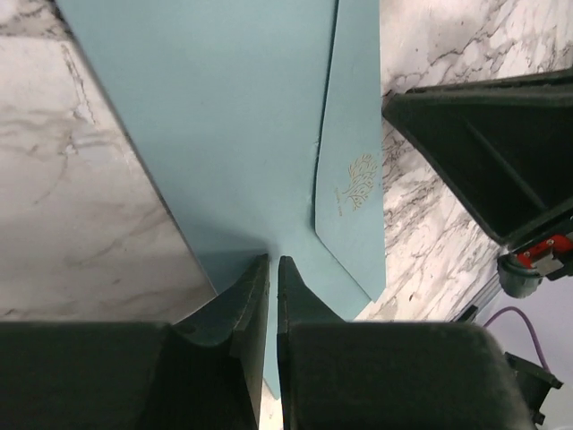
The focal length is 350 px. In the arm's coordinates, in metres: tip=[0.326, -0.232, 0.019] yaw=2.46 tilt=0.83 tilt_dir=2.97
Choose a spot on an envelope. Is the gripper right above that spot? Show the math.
Envelope: pixel (245, 102)
Going straight down, the gripper lands at: (263, 257)
Gap right in the picture ≈ -0.007 m
Gap up in the picture ≈ 0.067 m
Picture right, in the arm's axes = (cos(yaw), sin(yaw)) = (cos(2.46), sin(2.46)) = (-0.777, 0.630)
Picture up, in the arm's axes = (-sin(yaw), cos(yaw)) = (-0.630, -0.777)
Move = gap right · picture right + gap up · picture up = -0.007 · (-0.777, 0.630) + 0.067 · (-0.630, -0.777) = (-0.037, -0.056) m
Target = tip + move = (0.326, -0.232) + (-0.037, -0.056) = (0.289, -0.288) m
Distance to move = √((-0.037)² + (-0.056)²) = 0.067 m
Lined up (within 0.02 m)? 0.067 ≥ 0.02, so no
